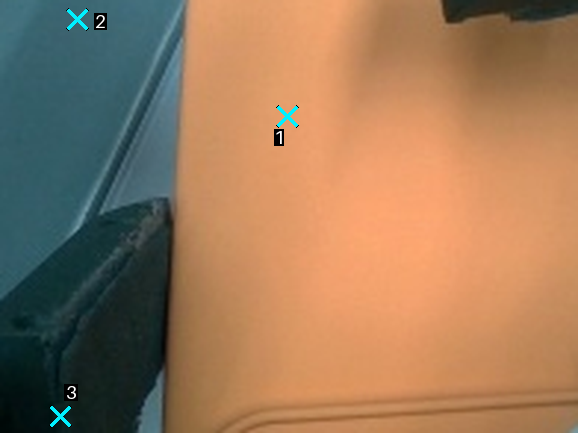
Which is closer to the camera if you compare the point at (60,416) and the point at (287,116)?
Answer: The point at (60,416)
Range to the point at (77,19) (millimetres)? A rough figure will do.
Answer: 194 mm
